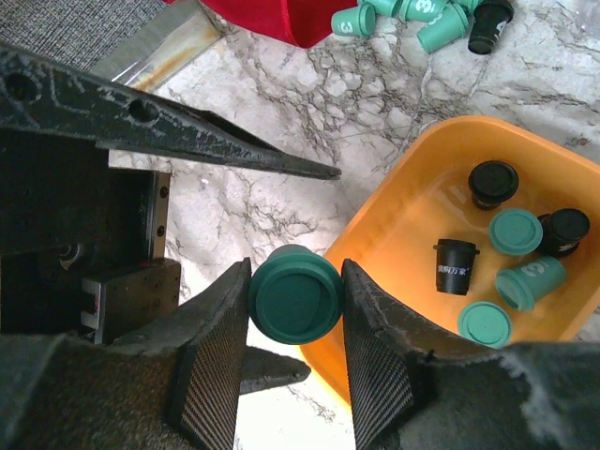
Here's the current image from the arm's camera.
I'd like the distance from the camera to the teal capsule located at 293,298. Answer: 5.3 inches.
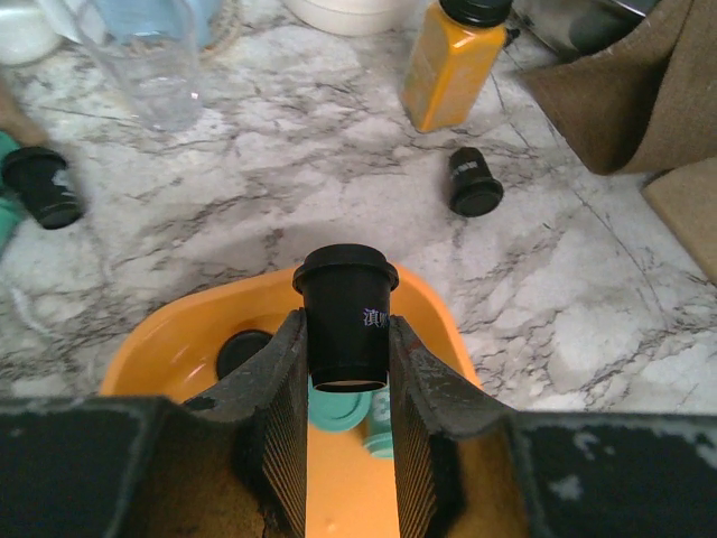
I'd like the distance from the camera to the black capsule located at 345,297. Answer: 5.4 inches.
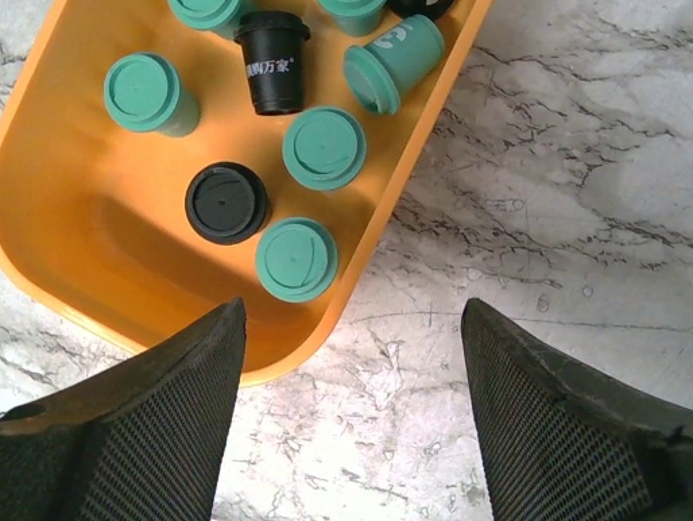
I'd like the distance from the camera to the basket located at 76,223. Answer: 10.5 inches.
